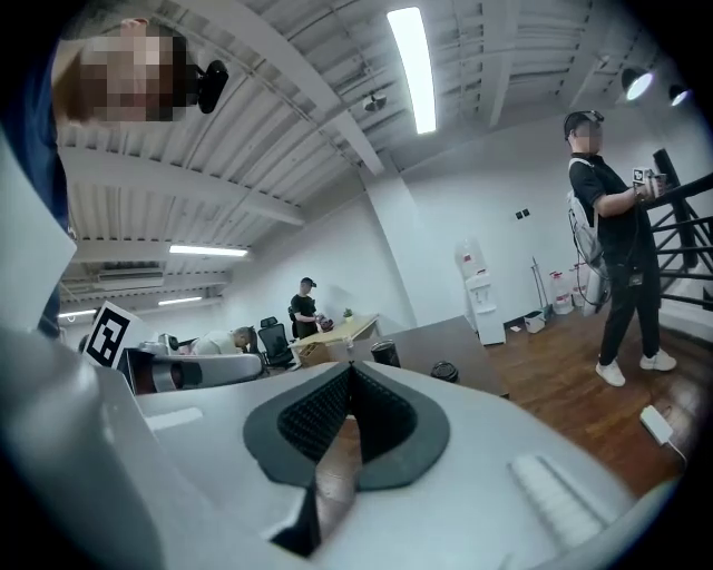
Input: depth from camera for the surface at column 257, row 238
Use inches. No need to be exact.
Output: The camera is 123in from the surface at column 257, row 238.
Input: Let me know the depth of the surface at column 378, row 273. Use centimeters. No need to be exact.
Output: Somewhere near 236cm.
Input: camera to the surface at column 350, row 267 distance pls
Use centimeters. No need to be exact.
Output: About 252cm.
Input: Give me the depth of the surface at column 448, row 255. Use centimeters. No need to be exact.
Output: 195cm or so.
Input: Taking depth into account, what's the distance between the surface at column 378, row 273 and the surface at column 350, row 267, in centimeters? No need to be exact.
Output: It's about 44cm.
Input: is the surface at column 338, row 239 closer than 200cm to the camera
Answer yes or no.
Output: No.
